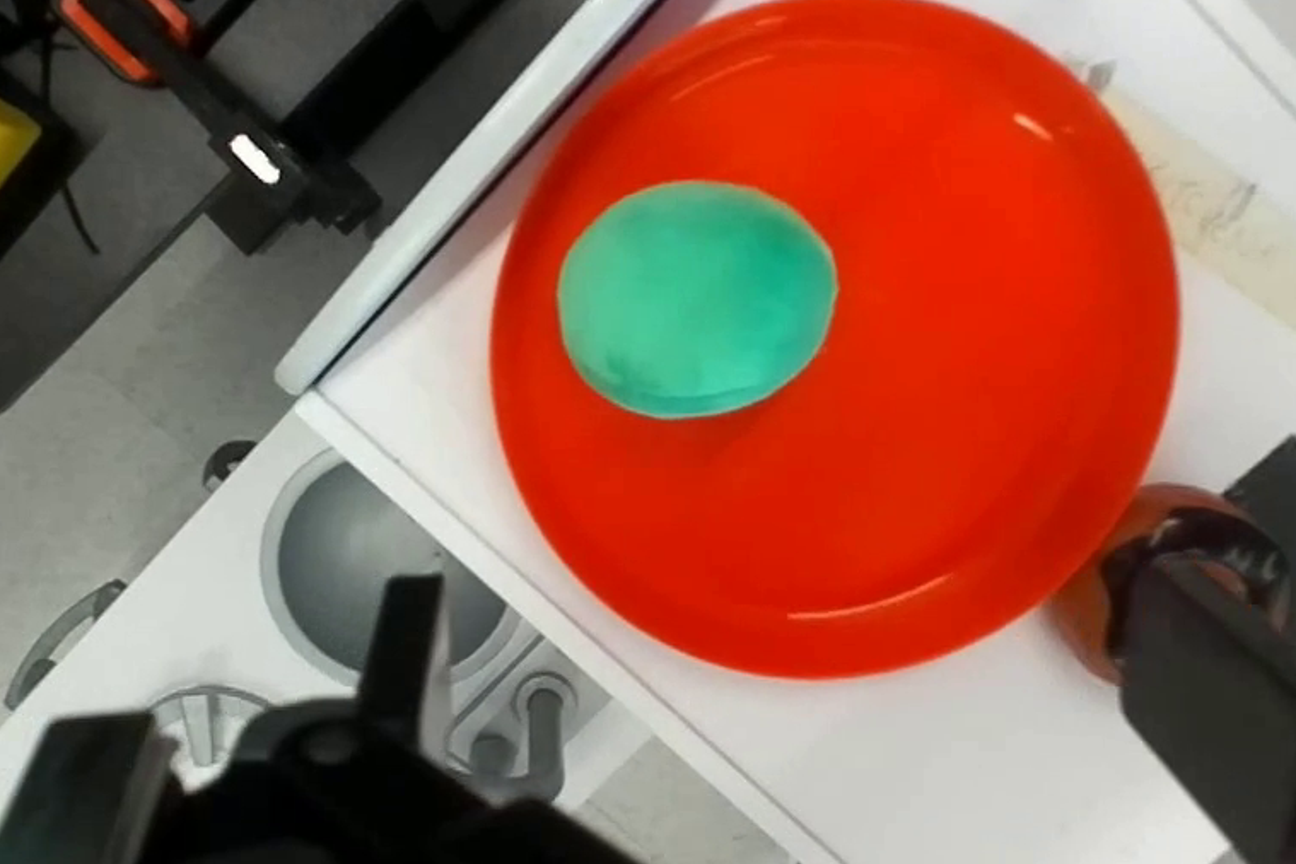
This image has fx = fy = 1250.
To get rid of the part of the orange plate at <946, 398> with a single half-width crop, which side should I cut away, left or right?
a. left
b. right
b.
For a narrow frame that holds only half the photo, left or right, which half should go in so the part of the orange plate at <946, 398> is included?
a. left
b. right
b.
